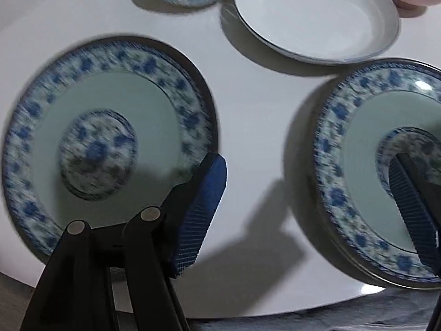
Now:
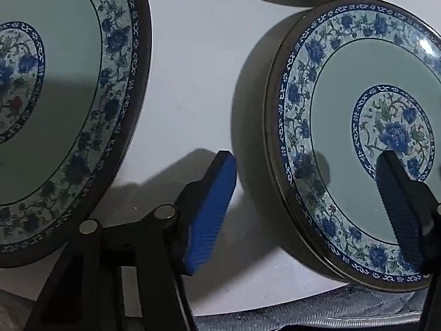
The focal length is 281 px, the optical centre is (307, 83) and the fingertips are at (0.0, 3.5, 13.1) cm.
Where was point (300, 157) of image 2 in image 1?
[335, 191]
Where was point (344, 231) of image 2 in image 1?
[373, 243]
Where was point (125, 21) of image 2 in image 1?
[196, 107]
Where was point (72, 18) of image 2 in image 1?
[151, 106]
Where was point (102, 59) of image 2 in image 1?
[182, 135]
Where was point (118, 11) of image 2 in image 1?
[189, 100]
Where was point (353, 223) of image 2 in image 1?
[382, 238]
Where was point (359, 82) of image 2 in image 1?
[380, 129]
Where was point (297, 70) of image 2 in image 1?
[327, 128]
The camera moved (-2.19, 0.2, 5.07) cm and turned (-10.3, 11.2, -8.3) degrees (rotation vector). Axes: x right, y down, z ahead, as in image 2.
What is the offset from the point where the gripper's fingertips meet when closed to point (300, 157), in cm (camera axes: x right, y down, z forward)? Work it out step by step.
In image 1: (335, 191)
Lens distortion: small
Corrected for the turn = (335, 191) rotated by (10.3, -11.2, 8.3) degrees = (268, 135)
Disparity in x = 268 - 300 = -32 px
Pixels from centre = 268 - 307 = -39 px
Depth = (focal length × move right - pixels from centre × move ahead) / disparity = (281 × (-2.19) - (-39) × 5.07) / (-32) = (-615.39 - (-197.73)) / (-32) = -417.66 / (-32) = 13.1 cm
Right of the camera = (x - centre x) × depth / focal length = (300 - 307) × 13.1 / 281 = -0.3 cm
Down from the camera = (y - centre y) × depth / focal length = (157 - 83) × 13.1 / 281 = 3.4 cm
From the fingertips = (right, down, depth) - fingertips = (-0.3, 3.4, 13.1) - (0.0, 3.5, 13.1) = (-0.3, -0.1, 0.0) cm
If I closed now, would that point be between the fingertips? yes
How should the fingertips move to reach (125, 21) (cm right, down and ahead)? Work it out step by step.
In image 1: (196, 107)
Lens distortion: too large to triangulate
Depth ≈ 11.8 cm
Right of the camera ≈ -9.2 cm
Down from the camera ≈ -3.2 cm
From the fingertips = (right, down, depth) - fingertips = (-9.2, -3.2, 11.8) - (0.0, 3.5, 13.1) = (-9.2, -6.7, -1.3) cm
If I closed now, would that point be between the fingertips? no
